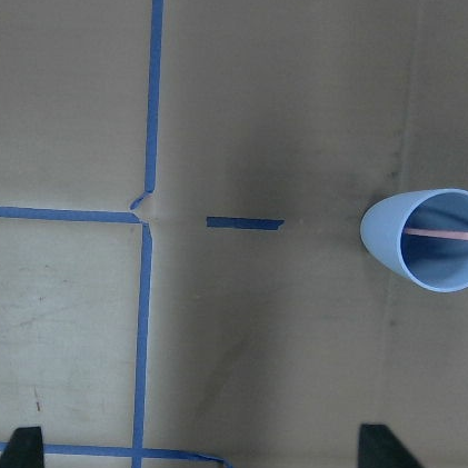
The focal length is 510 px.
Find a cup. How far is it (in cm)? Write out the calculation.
Position in the image: (385, 234)
Edges: (425, 190), (435, 291)
Size in the image = sqrt((435 - 425)**2 + (291 - 190)**2) = 101 px
Real size ~ 7.9 cm
Depth = focal length * real size / size in the image = 510 * 7.9 / 101 = 39.9 cm
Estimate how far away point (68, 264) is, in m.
0.50
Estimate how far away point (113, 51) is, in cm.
47.3
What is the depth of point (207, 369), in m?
0.51
